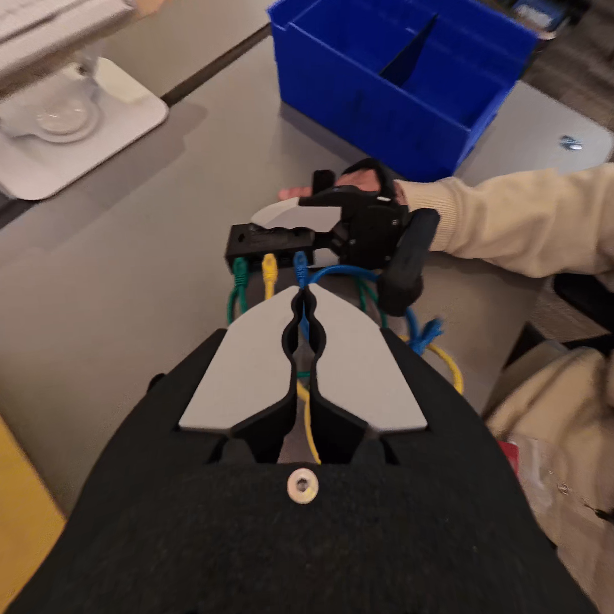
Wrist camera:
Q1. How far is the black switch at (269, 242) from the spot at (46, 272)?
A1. about 26.8 centimetres

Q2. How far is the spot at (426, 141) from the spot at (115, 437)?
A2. about 39.3 centimetres

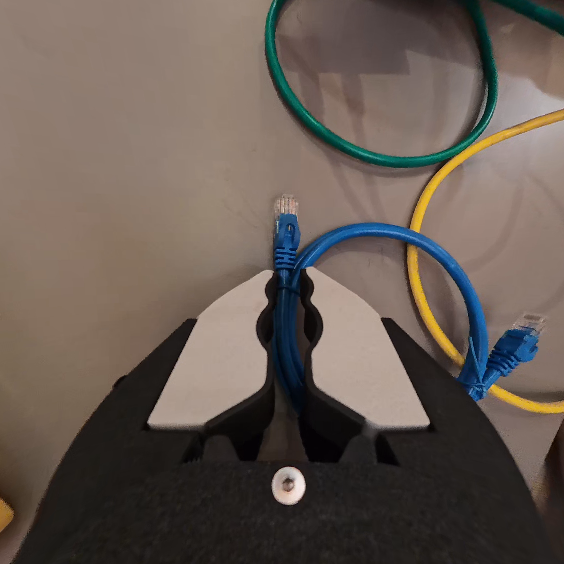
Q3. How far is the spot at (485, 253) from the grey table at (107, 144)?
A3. about 23.0 centimetres

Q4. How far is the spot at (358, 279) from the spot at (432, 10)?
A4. about 20.5 centimetres

